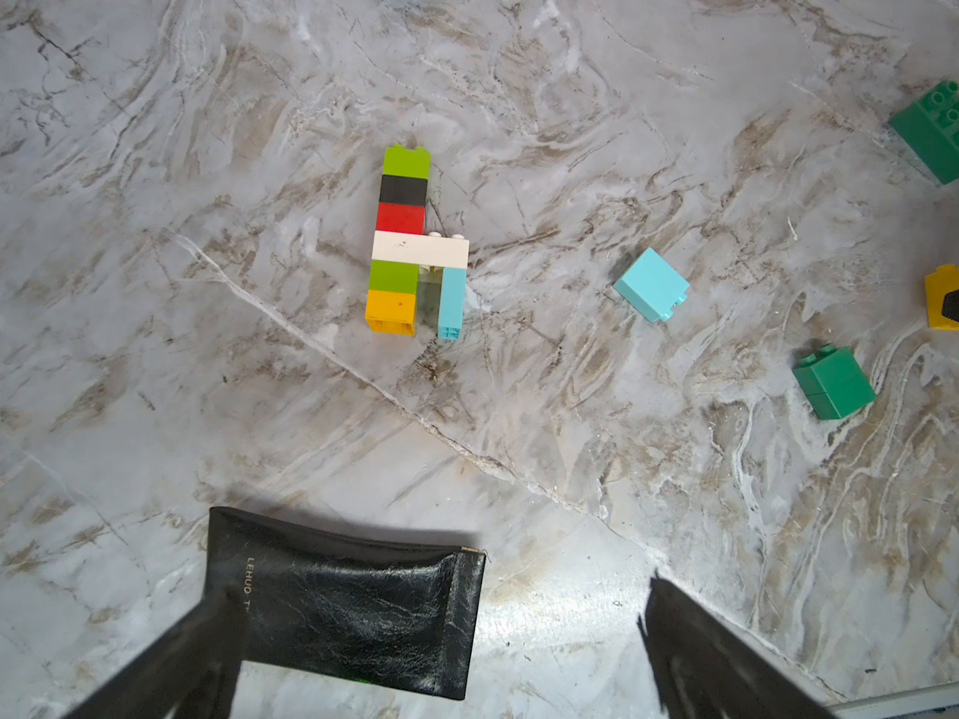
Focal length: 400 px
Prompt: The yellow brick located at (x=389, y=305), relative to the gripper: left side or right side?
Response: left

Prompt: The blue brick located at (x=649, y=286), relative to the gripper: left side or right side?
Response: right

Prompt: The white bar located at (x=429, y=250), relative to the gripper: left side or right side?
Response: left

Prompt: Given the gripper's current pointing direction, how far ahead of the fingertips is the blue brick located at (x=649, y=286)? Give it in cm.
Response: about 22.3 cm

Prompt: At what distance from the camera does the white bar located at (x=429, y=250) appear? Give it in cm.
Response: about 27.3 cm

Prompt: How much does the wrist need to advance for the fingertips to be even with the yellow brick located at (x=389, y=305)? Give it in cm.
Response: about 19.5 cm

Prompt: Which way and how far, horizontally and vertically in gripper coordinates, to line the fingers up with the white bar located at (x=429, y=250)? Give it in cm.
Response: 1.0 cm left and 3.4 cm up

